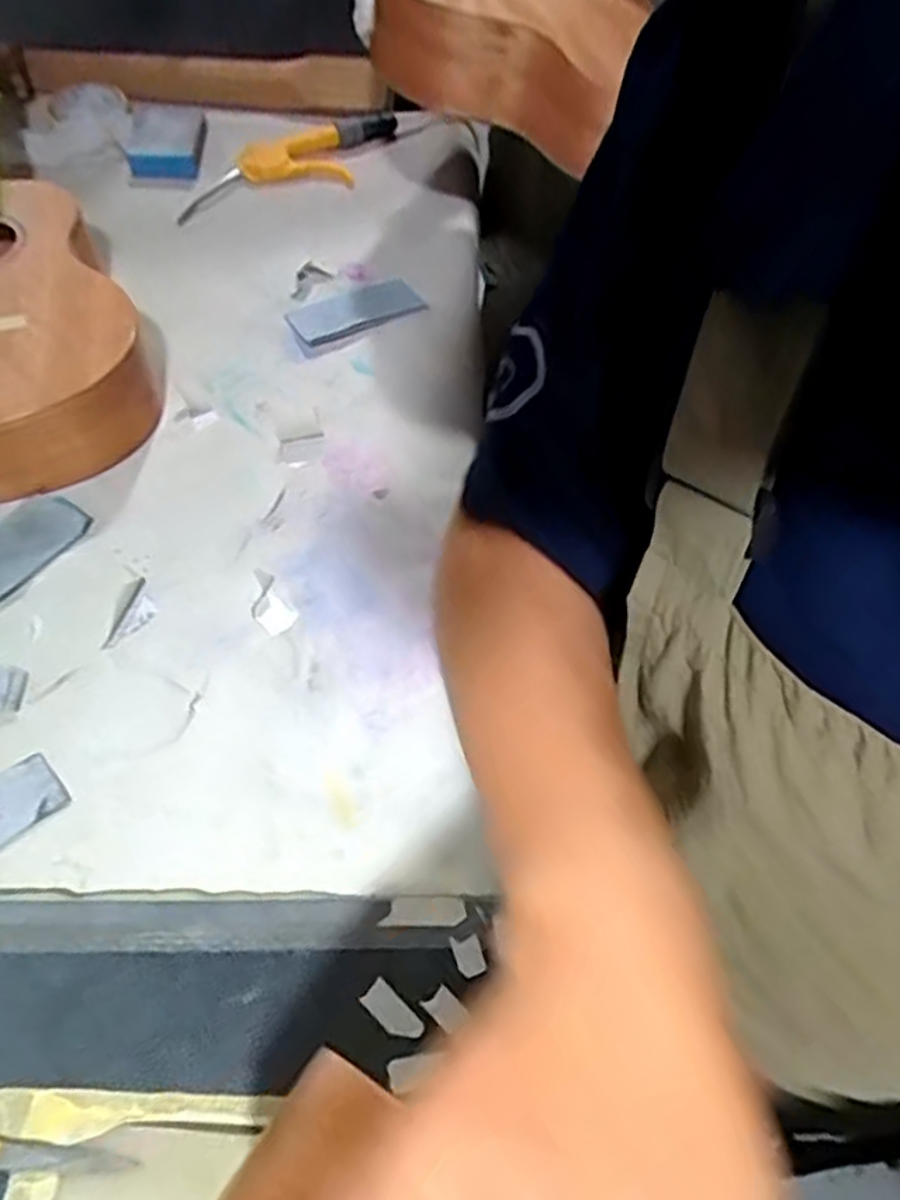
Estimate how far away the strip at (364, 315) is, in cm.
72.8
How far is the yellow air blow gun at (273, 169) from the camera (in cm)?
85.9
